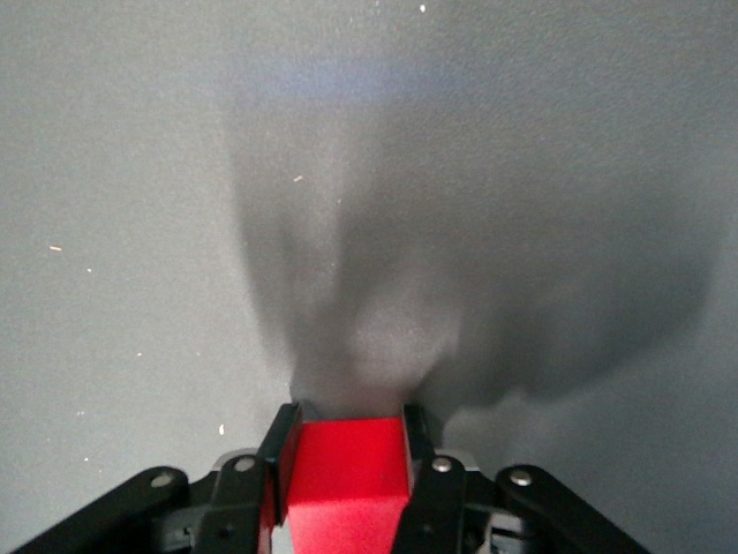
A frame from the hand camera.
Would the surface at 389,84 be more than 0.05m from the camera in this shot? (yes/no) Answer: Yes
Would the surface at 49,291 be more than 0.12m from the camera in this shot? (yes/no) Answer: Yes
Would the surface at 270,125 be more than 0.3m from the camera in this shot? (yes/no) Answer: No
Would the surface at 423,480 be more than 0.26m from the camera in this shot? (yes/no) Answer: No
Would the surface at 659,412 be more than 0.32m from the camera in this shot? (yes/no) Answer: No
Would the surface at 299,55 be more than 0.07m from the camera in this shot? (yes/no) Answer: Yes
